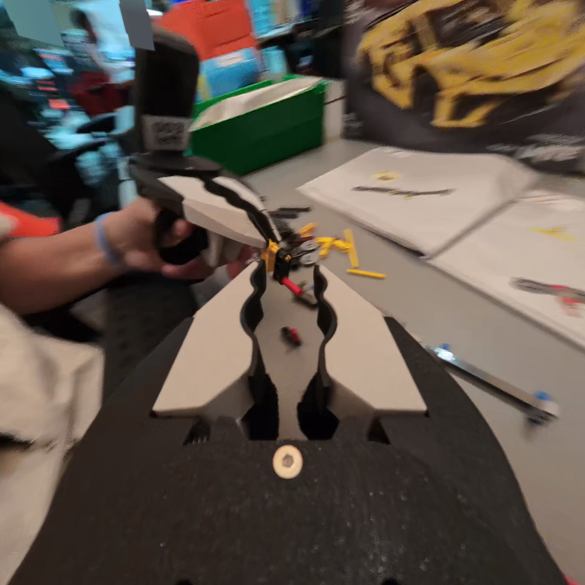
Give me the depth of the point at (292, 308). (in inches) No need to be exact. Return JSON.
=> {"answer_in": 10}
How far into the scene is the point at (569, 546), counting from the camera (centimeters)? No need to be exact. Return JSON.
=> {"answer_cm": 13}
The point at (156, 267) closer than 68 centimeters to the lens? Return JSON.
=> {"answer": true}
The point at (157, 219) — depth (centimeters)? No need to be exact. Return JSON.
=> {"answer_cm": 19}
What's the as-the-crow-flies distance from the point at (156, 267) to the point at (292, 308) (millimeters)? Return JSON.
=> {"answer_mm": 159}
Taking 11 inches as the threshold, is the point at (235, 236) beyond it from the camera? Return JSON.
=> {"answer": false}
